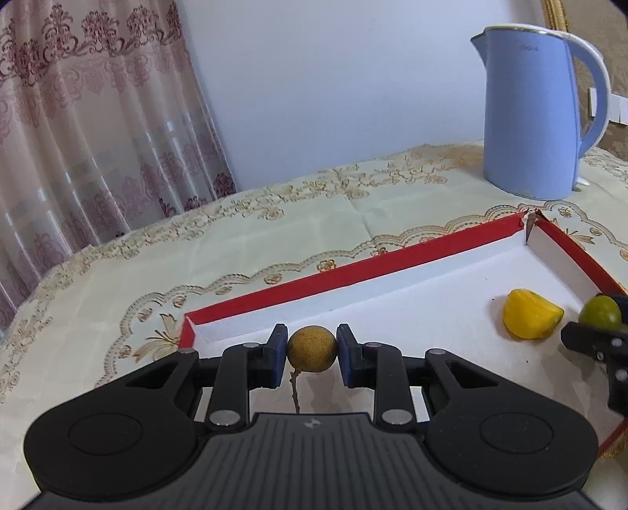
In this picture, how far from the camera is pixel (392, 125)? 95.9 centimeters
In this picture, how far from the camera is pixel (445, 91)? 82.7 centimeters
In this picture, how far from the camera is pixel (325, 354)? 13.1 centimeters
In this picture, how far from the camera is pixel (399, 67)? 81.3 centimeters
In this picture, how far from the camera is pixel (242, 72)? 91.8 centimeters
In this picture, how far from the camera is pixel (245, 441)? 5.3 centimeters
